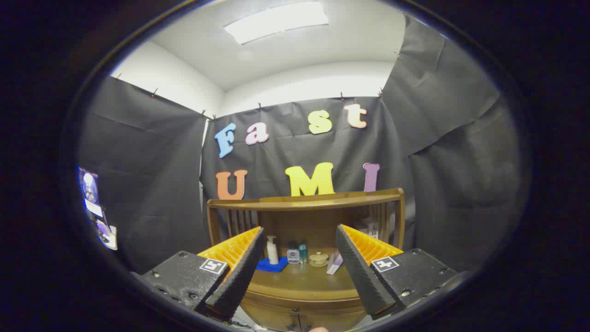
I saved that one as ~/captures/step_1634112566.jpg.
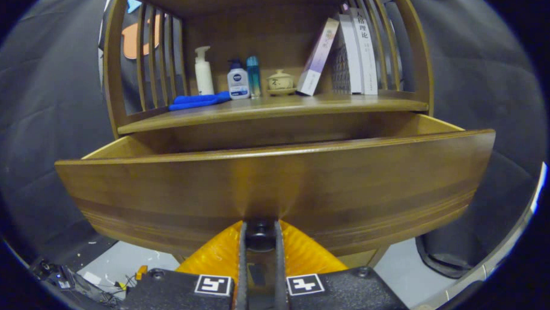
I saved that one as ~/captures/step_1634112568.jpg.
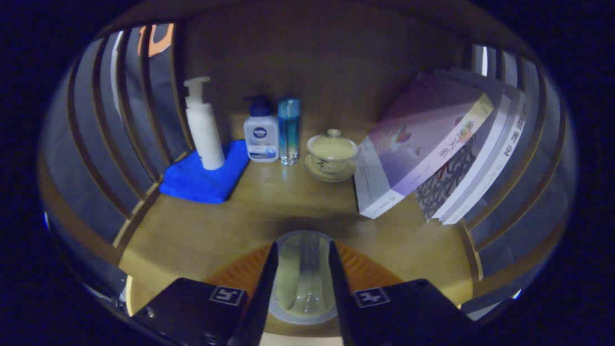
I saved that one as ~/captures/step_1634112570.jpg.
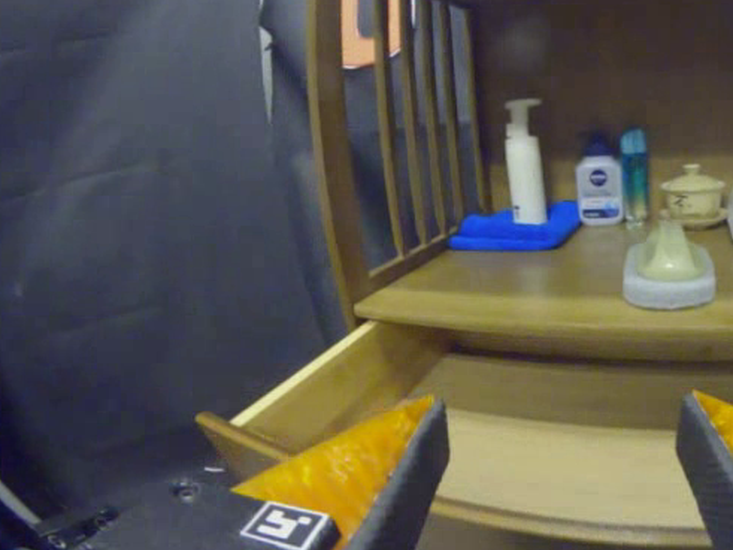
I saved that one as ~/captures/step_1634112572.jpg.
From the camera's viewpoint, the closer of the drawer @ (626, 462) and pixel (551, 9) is the drawer @ (626, 462).
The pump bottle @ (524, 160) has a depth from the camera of 0.569 m.
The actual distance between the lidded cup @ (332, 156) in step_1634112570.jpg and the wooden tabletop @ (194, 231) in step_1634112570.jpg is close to 0.227 m.
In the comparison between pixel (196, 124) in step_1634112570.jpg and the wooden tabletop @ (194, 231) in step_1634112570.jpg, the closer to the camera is the wooden tabletop @ (194, 231) in step_1634112570.jpg.
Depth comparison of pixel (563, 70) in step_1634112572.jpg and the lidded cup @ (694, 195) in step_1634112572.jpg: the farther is pixel (563, 70) in step_1634112572.jpg.
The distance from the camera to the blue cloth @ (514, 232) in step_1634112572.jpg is 0.547 m.
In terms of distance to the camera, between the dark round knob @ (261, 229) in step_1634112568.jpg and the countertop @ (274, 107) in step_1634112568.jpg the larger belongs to the countertop.
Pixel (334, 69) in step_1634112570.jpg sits 0.235 m from the camera.
